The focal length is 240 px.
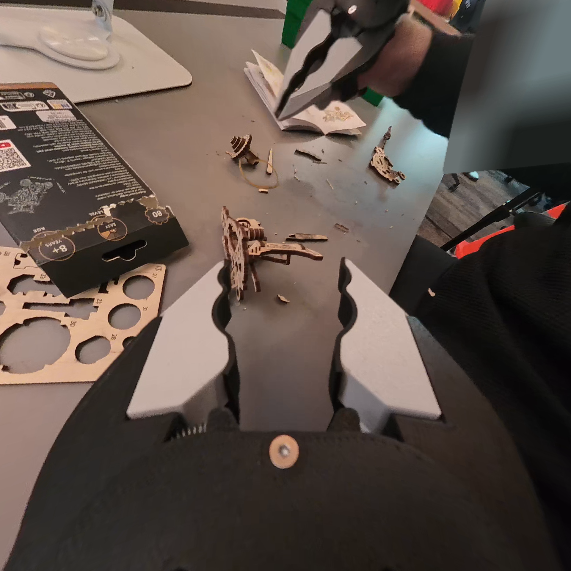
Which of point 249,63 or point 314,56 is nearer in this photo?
point 314,56

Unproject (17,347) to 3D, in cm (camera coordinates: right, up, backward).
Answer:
(-16.4, -3.8, -14.6)

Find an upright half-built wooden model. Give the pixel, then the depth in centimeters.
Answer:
(247,247), 18.1 centimeters

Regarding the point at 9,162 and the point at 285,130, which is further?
the point at 285,130

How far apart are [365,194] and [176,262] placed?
0.296 meters

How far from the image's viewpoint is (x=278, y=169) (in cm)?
32.1

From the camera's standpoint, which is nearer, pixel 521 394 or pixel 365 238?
pixel 521 394

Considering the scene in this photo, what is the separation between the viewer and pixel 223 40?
1.459 feet

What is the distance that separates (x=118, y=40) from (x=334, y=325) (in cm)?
46.7

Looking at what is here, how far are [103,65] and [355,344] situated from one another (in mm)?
420

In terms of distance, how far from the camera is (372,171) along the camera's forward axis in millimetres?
409

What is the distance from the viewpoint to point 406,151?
503 millimetres

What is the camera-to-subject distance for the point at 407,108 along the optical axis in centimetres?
32.5

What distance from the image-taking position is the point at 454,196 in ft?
7.205

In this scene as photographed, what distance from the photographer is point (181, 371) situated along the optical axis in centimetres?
7.0

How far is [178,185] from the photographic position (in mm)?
249

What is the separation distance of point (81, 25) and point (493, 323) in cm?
57.2

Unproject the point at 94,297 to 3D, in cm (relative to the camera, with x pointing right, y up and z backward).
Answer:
(-13.6, -0.8, -17.0)

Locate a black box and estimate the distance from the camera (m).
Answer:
(71, 173), 0.183 m
